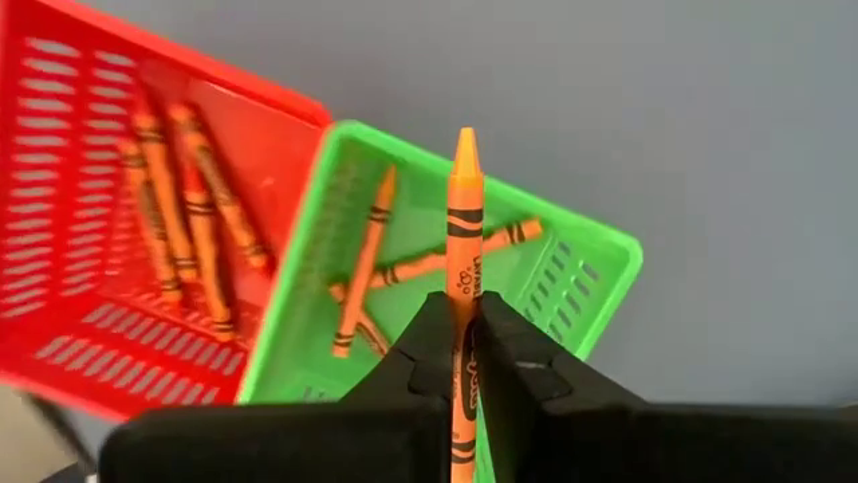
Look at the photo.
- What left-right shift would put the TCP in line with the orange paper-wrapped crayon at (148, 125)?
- left 134 millimeters
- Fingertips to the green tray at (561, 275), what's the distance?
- ~89 millimeters
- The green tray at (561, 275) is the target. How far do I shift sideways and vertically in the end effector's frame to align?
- right 46 millimeters, down 24 millimeters
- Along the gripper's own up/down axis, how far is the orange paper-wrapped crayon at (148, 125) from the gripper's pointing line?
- up 36 millimeters
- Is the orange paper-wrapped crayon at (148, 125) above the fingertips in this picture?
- yes
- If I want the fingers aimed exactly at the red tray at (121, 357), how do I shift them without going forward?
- left 152 millimeters, down 66 millimeters
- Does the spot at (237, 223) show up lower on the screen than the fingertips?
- no
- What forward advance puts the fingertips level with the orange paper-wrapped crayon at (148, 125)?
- ~100 millimeters
